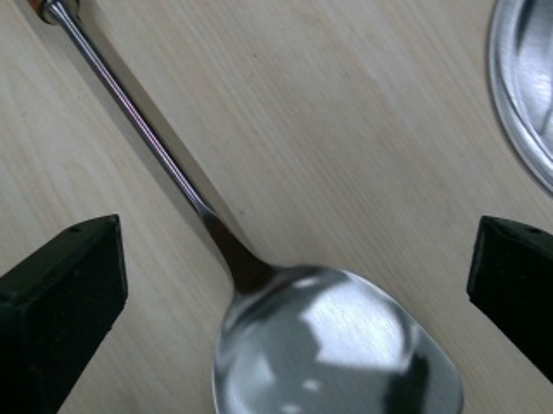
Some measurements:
Depth to point (521,40), please. Answer: Roughly 16.3 centimetres.
From where this photo was taken, how far away is point (370,94)? Answer: Roughly 16.2 centimetres.
Please report the distance between the lens and point (111,194). Answer: Roughly 15.5 centimetres.
For this image, determine the depth of point (346,237). Answer: Roughly 16.0 centimetres.
Camera distance of the metal spatula at pixel (330,344)? Answer: Roughly 15.4 centimetres.
Depth of point (552,197) from the viewer? Answer: Roughly 16.5 centimetres.
